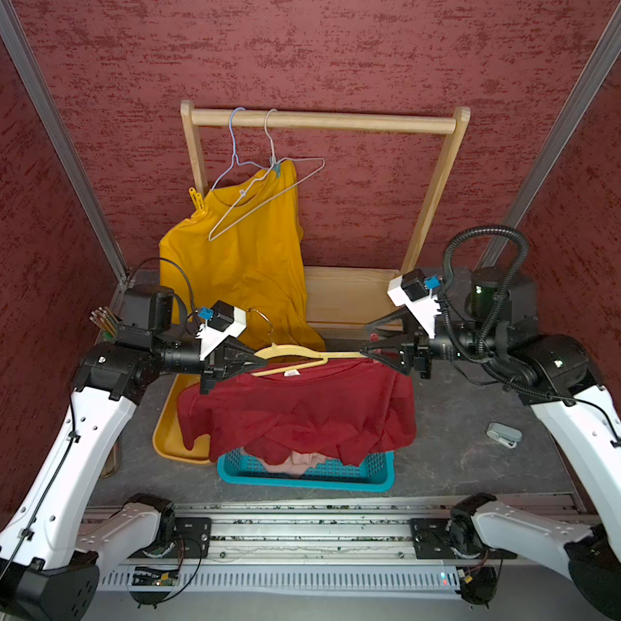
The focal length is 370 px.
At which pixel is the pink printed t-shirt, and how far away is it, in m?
(297, 463), 0.808 m
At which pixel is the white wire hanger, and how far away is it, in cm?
(290, 187), 91.4 cm
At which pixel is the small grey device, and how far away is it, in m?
(498, 433), 0.878 m
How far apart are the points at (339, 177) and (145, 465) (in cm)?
84.9
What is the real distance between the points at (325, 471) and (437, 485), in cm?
24.6
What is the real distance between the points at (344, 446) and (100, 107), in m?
0.936
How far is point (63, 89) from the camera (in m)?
0.834
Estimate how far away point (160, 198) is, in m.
1.047
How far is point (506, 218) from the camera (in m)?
1.077
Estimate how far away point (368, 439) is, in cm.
77.7
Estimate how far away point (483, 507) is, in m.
0.655
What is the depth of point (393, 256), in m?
1.203
